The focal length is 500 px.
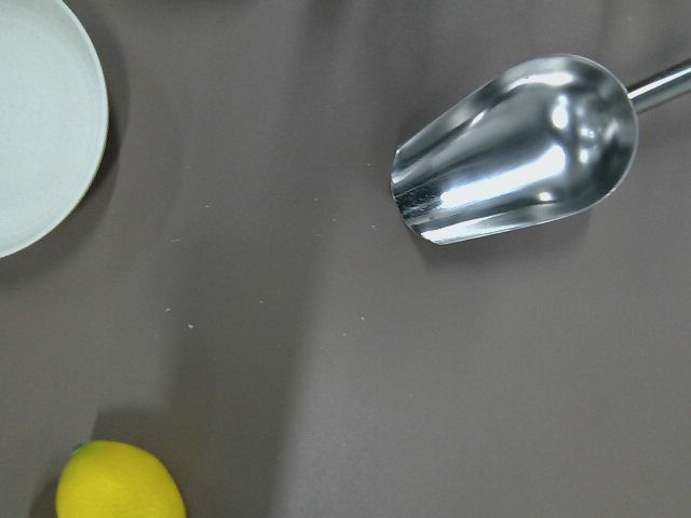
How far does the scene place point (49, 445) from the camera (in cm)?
34.6

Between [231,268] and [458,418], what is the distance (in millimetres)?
185

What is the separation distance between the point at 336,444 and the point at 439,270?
0.138 metres

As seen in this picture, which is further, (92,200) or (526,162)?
(92,200)

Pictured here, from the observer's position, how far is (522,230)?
33.6 cm

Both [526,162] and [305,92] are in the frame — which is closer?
[526,162]

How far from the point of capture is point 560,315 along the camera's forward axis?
1.101 feet

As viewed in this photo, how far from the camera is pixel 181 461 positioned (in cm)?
34.3

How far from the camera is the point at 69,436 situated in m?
0.345

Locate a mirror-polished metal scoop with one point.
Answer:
(518, 151)

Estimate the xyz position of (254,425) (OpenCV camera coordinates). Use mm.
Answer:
(-63, 115, 342)

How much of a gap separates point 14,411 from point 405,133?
33.3cm

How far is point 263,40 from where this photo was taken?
34.4cm

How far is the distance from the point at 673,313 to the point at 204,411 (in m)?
0.323

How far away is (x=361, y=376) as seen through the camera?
0.340 m

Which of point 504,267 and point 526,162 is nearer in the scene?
point 526,162

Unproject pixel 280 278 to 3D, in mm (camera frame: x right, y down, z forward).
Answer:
(-46, 15, 342)

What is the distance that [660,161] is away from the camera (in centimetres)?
33.4
